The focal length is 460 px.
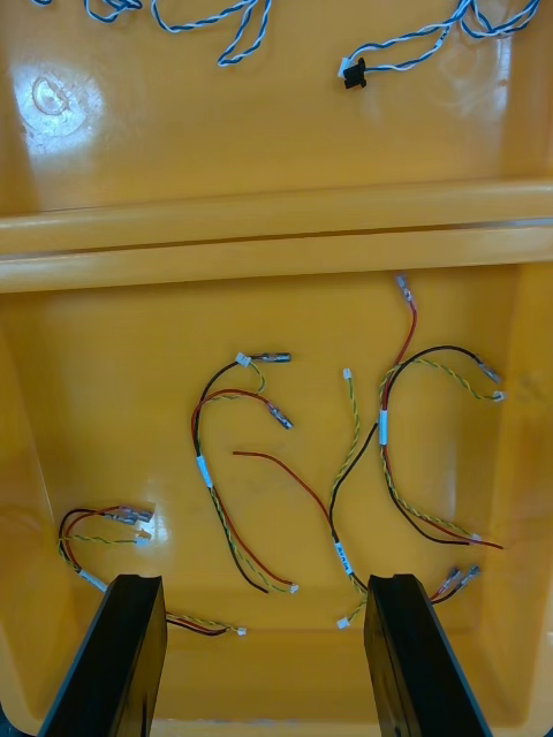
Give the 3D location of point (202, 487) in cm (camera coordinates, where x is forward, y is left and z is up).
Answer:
(30.2, 4.3, -8.0)

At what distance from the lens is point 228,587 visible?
0.328 meters

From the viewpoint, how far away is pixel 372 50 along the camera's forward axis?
218 mm

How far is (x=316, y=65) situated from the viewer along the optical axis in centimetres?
22.1

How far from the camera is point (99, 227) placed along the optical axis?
0.628 feet

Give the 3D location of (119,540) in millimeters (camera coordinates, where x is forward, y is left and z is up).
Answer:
(319, 104, -122)

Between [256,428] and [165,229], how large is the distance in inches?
5.54

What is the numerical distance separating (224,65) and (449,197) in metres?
0.132

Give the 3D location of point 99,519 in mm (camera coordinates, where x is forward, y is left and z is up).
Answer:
(315, 116, -106)

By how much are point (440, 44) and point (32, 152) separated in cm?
21.4

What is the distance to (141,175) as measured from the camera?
0.243 meters

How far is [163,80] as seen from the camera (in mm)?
227

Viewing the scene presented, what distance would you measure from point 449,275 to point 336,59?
124mm

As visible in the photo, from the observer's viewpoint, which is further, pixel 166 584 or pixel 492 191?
pixel 166 584

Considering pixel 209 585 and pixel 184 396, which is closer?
pixel 184 396

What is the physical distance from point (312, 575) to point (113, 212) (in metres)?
0.267

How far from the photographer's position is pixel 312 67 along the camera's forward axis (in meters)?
0.222

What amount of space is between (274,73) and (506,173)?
0.129m

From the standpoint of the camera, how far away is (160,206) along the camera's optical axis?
0.191m

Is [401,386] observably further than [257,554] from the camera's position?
No

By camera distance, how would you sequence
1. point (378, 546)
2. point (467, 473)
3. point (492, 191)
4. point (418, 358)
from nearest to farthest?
point (492, 191)
point (418, 358)
point (467, 473)
point (378, 546)

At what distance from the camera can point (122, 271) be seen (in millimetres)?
196

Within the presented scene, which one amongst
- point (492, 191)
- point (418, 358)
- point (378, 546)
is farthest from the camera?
point (378, 546)
